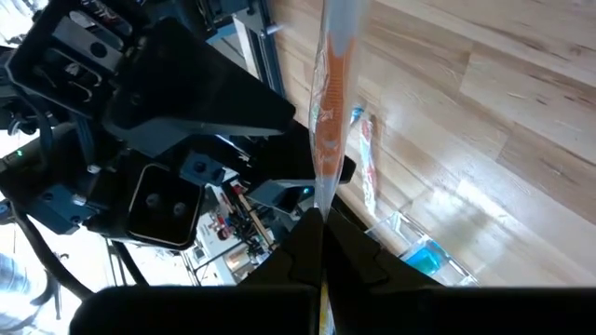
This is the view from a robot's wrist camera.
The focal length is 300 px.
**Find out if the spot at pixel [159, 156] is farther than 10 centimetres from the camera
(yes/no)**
Yes

